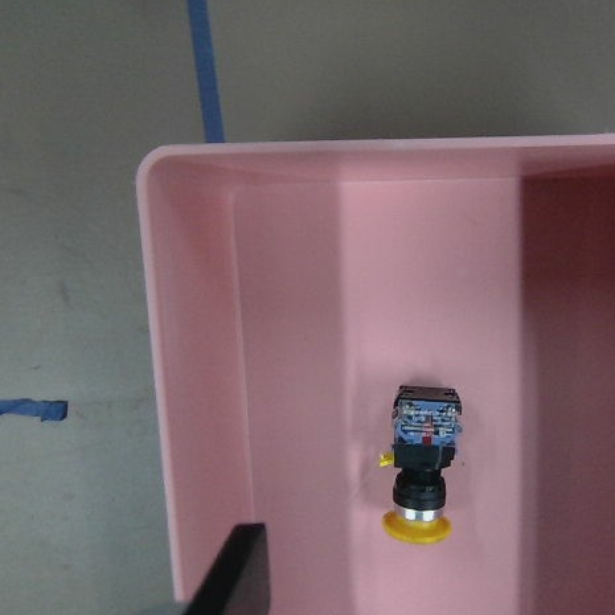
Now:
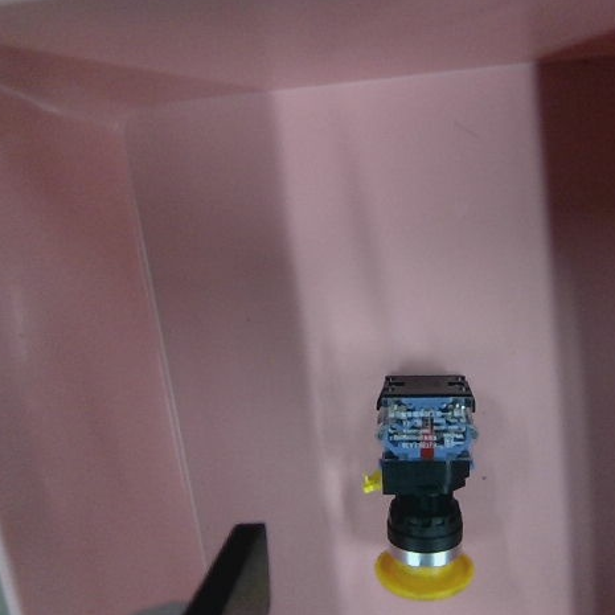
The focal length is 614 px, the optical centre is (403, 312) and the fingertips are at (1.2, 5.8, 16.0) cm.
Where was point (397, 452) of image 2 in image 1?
[406, 438]
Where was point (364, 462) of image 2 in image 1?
[379, 446]
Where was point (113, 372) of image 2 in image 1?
[219, 369]
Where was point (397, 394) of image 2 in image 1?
[409, 398]
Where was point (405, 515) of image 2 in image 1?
[408, 483]
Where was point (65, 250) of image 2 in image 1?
[204, 285]
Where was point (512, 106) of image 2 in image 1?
[502, 205]
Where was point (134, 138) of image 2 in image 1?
[239, 204]
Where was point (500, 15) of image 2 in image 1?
[499, 151]
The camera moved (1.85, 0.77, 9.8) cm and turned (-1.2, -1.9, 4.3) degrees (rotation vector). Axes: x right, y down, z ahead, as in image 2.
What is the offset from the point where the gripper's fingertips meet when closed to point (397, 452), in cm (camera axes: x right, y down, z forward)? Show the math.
Match in image 1: (406, 438)
Lens distortion: small
Without the rotation = (406, 438) rotated by (1.2, 1.9, -4.3) degrees = (435, 423)
Shift in x = 435 - 397 = 38 px
Pixels from centre = 435 - 403 = 32 px
Depth = (focal length * move right - pixels from centre * move ahead) / shift = (614 * 1.85 - 32 * 9.8) / 38 = (1135.9 - 313.6) / 38 = 822.3 / 38 = 21.6 cm
Right of the camera = (x - centre x) * depth / focal length = (397 - 403) * 21.6 / 614 = -0.2 cm
Down from the camera = (y - centre y) * depth / focal length = (452 - 312) * 21.6 / 614 = 4.9 cm
From the fingertips = (right, down, depth) - fingertips = (-0.2, 4.9, 21.6) - (1.2, 5.8, 16.0) = (-1.4, -0.9, 5.6) cm
Would closing now pinch that exact spot? no
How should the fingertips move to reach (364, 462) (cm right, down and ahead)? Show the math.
Match in image 1: (379, 446)
Lens distortion: small
Without the rotation = (379, 446) rotated by (1.2, 1.9, -4.3) degrees = (409, 433)
Shift in x = 409 - 364 = 45 px
Pixels from centre = 409 - 403 = 6 px
Depth = (focal length * move right - pixels from centre * move ahead) / shift = (614 * 1.85 - 6 * 9.8) / 45 = (1135.9 - 58.8) / 45 = 1077.1 / 45 = 23.9 cm
Right of the camera = (x - centre x) * depth / focal length = (364 - 403) * 23.9 / 614 = -1.5 cm
Down from the camera = (y - centre y) * depth / focal length = (462 - 312) * 23.9 / 614 = 5.8 cm
From the fingertips = (right, down, depth) - fingertips = (-1.5, 5.8, 23.9) - (1.2, 5.8, 16.0) = (-2.7, 0.0, 7.9) cm
Would closing now pinch that exact spot? no
